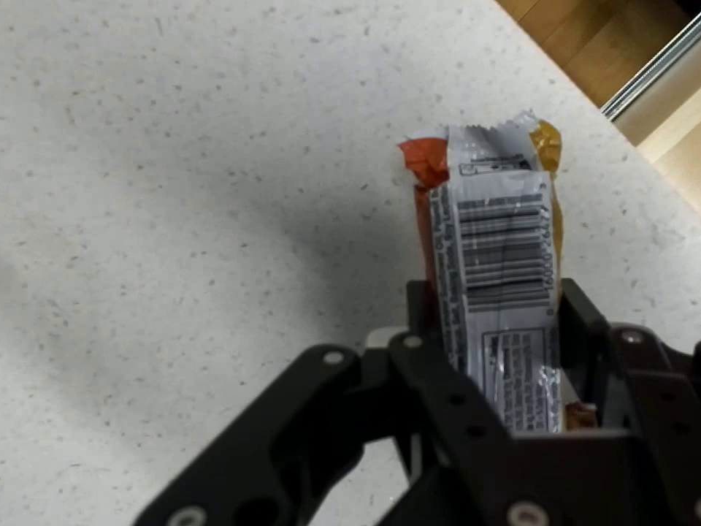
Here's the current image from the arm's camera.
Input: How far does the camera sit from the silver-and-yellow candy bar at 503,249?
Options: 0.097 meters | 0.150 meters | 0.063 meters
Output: 0.150 meters
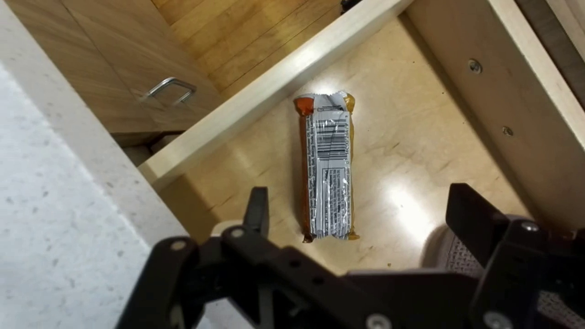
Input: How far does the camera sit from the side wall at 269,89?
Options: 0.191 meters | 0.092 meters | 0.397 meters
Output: 0.191 meters
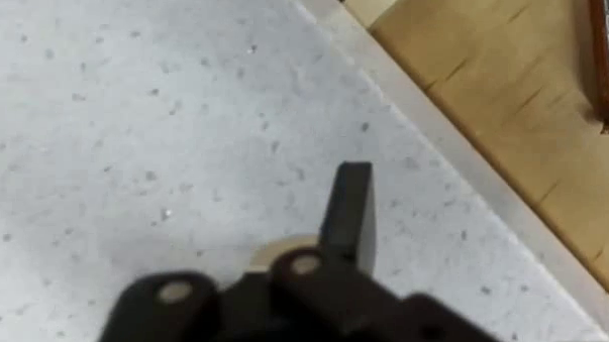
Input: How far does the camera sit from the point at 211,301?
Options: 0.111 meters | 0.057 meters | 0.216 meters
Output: 0.111 meters
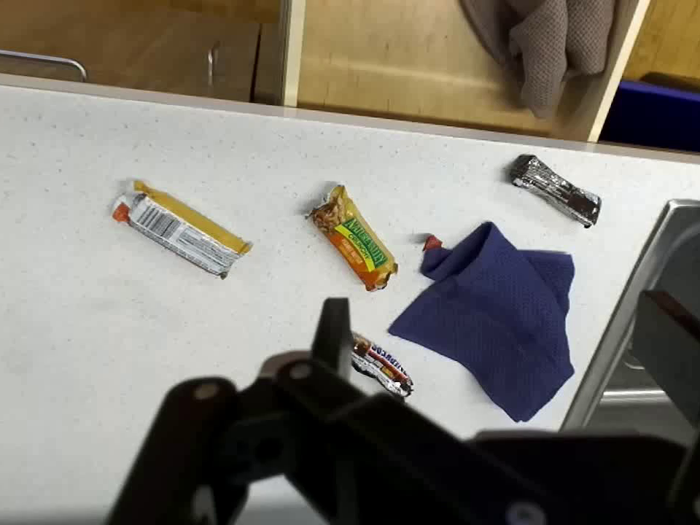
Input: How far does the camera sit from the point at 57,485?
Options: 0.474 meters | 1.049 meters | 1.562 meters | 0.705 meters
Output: 0.705 meters
